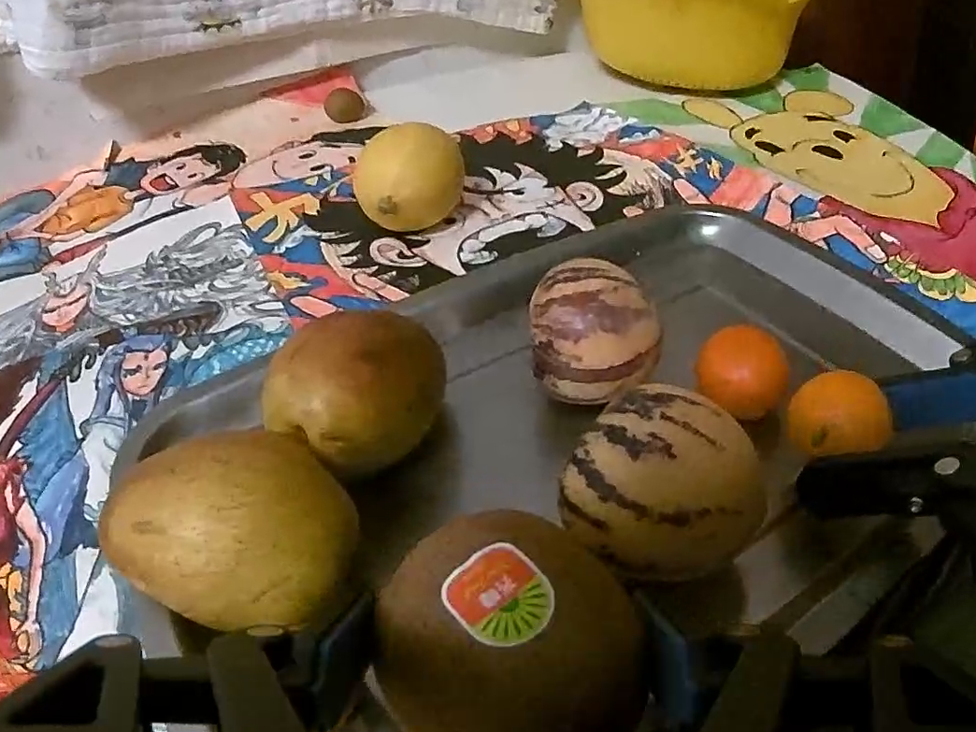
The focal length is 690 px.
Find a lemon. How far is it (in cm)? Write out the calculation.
Position in the image: (407, 176)
Endpoints: (352, 187), (465, 167)
Apparent size = √((465 - 352)² + (187 - 167)²) = 115 px
Actual size ≈ 5.7 cm
Distance from the camera = focal length · actual size / apparent size = 690 · 5.7 / 115 = 34.2 cm
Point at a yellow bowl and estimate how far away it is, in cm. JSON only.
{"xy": [683, 31], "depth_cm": 43.9}
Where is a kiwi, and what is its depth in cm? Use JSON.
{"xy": [509, 648], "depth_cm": 11.9}
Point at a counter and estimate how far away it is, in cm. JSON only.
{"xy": [28, 156], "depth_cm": 41.5}
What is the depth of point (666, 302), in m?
0.290
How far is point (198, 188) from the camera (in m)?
0.412
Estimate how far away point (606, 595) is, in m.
0.129
